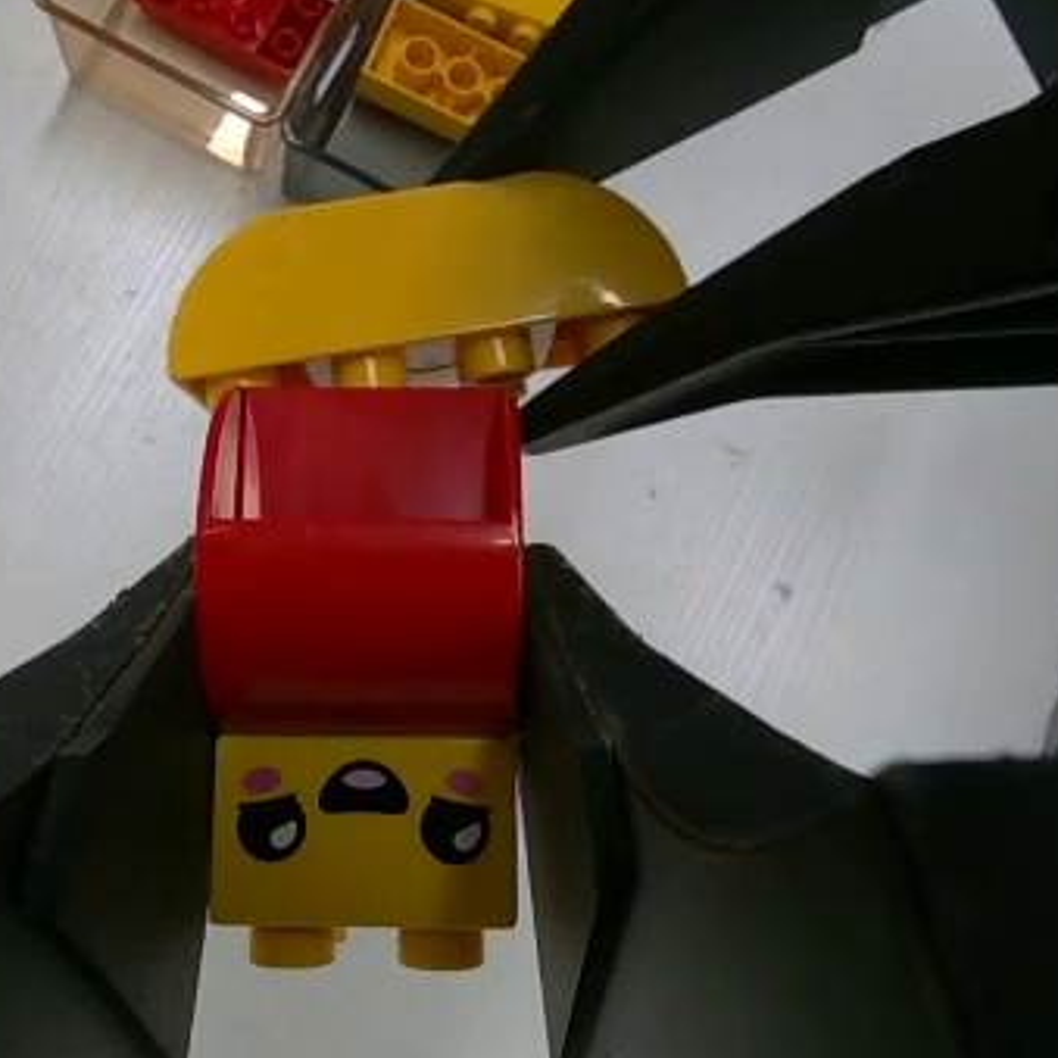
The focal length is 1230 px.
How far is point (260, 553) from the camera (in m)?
0.12
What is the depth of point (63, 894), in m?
0.08
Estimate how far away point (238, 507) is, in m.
0.12
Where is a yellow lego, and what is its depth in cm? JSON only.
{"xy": [338, 834], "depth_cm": 12.4}
